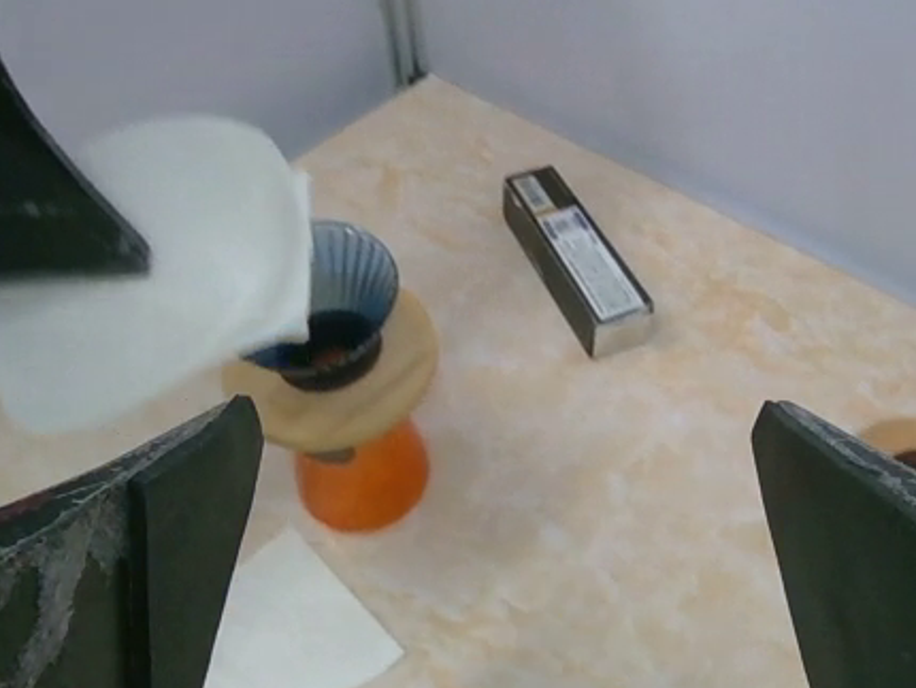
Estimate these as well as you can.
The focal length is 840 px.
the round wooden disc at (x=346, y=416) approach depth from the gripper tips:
0.156m
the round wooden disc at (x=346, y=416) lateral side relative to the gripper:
Left
